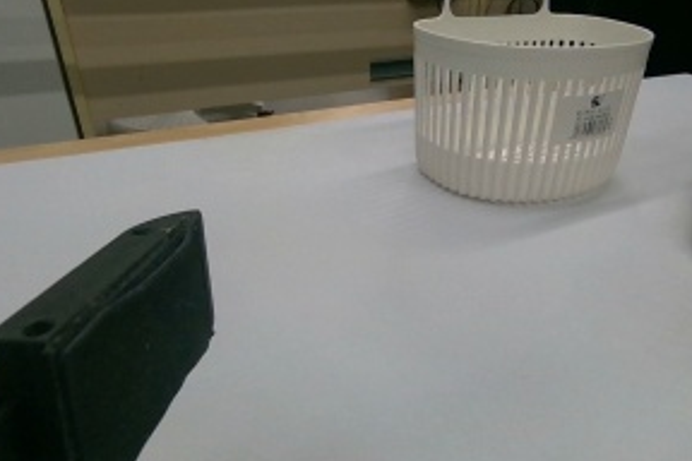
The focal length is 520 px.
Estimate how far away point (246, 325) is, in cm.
22.8
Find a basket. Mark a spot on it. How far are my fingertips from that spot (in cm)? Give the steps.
Where the fingertips would meet: pixel (446, 231), depth ≈ 11.4 cm
Basket: pixel (527, 78), depth ≈ 29.2 cm
Forward = object depth - fingertip depth = 29.2 - 11.4 = 17.8 cm
Right of the fingertips ≈ 6.1 cm
Down from the fingertips ≈ -7.4 cm
Total distance = √(forward² + right² + down²) = √(17.8² + 6.1² + (-7.4)²) = 20.2 cm
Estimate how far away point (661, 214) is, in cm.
33.0
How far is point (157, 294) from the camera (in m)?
0.072
